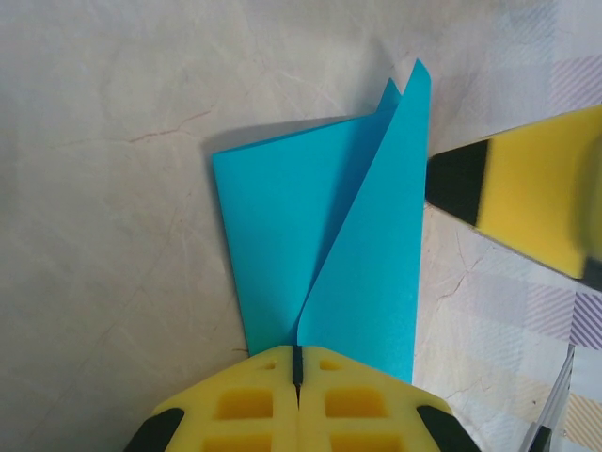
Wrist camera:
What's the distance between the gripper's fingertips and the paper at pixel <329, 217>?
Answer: 39 millimetres
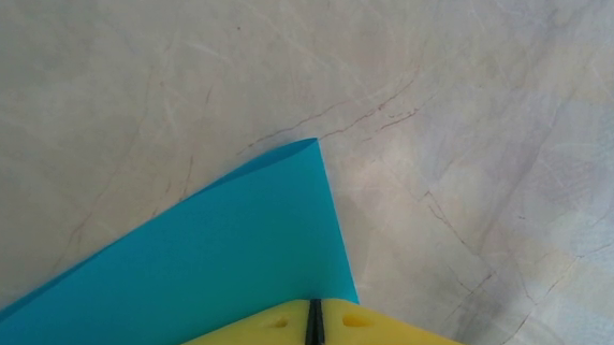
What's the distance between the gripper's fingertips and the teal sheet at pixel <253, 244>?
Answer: 29 millimetres
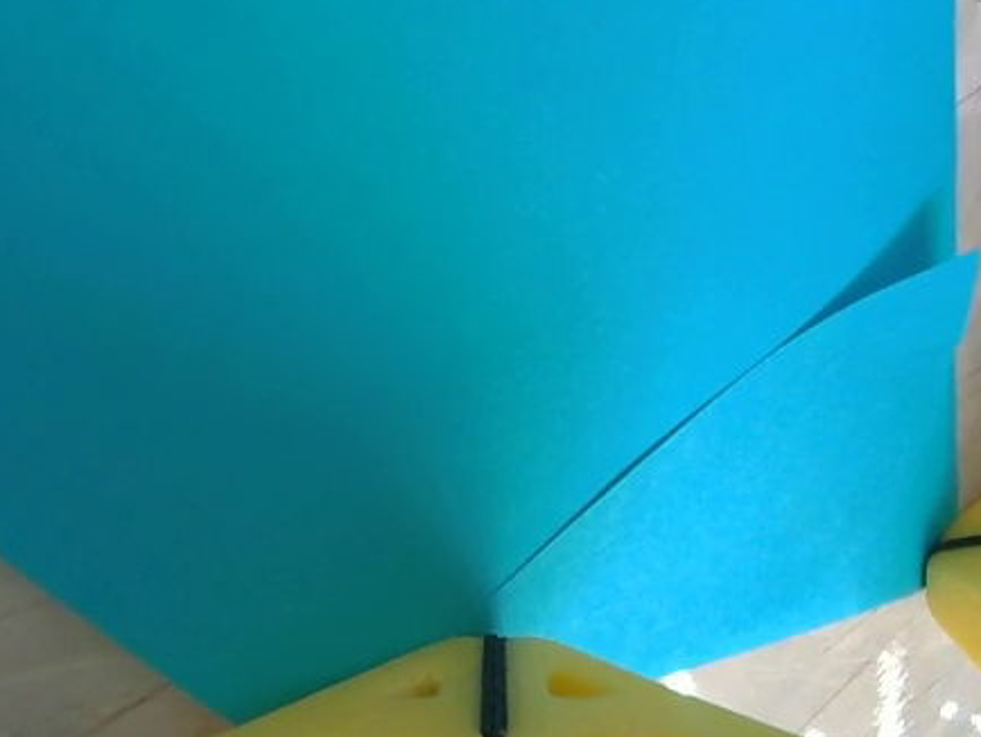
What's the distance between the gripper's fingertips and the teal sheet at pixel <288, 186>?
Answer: 58 millimetres
